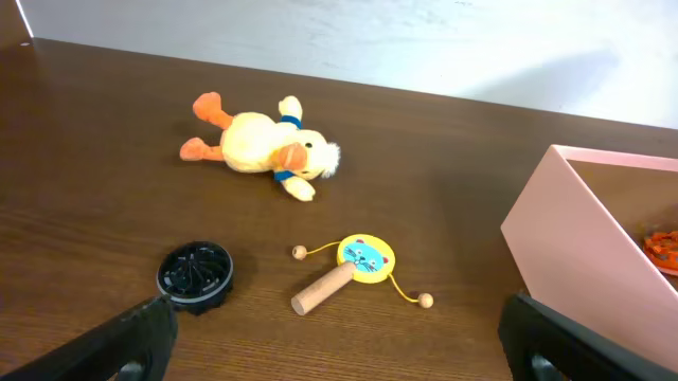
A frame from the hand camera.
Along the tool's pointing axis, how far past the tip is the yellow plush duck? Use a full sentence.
The forward offset of the yellow plush duck from the gripper's fingertips along the gripper's axis is 0.251 meters.
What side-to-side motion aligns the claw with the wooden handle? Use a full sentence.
To be in line with the wooden handle, the fingertips should slide 0.017 meters to the left.
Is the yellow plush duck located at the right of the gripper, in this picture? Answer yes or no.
No.
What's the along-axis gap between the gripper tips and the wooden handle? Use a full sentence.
Only counting the approach direction, the wooden handle is forward of the fingertip plane by 0.122 meters.
